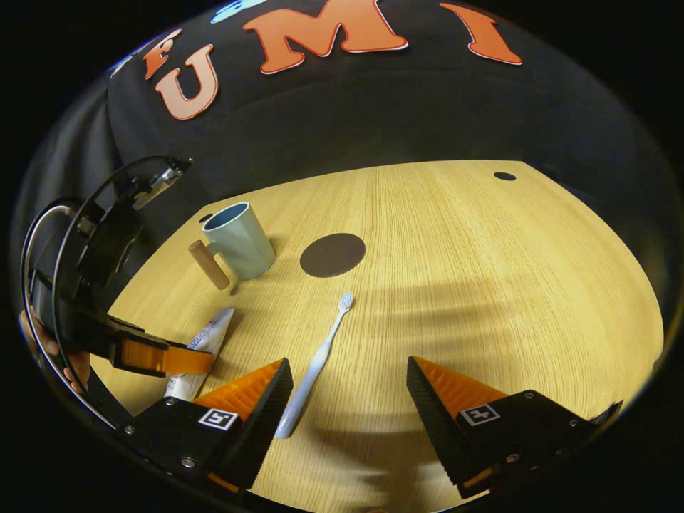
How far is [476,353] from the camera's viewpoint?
0.145m

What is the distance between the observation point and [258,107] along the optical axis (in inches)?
17.02

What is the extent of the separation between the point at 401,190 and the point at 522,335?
344 mm

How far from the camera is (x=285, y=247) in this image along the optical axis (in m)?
0.341

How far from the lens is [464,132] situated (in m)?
0.416

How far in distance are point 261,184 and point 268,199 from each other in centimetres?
13.4

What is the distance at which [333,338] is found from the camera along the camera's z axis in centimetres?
19.5

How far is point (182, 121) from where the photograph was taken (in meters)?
0.444

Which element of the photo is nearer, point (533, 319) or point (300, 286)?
point (533, 319)

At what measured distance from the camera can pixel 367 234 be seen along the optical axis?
0.313m

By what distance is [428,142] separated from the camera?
0.467 meters

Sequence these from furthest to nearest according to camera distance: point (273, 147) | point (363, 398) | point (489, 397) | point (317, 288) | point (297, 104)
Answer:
1. point (273, 147)
2. point (297, 104)
3. point (317, 288)
4. point (363, 398)
5. point (489, 397)

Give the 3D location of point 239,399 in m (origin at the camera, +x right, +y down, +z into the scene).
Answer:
(-0.051, 0.079, 0.083)

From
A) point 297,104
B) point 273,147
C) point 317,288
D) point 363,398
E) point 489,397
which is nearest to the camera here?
point 489,397

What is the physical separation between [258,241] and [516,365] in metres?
0.323

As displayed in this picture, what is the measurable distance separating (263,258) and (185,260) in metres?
0.266

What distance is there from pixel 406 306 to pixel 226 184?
0.689m

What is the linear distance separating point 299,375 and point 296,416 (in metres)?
0.045

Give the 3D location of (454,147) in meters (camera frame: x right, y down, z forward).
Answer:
(0.280, -0.314, 0.460)

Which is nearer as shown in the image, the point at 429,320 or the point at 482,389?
the point at 482,389

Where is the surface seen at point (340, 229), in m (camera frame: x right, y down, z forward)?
(-0.003, -0.047, 0.343)

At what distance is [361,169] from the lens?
1.824 feet

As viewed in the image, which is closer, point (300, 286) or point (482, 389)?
point (482, 389)
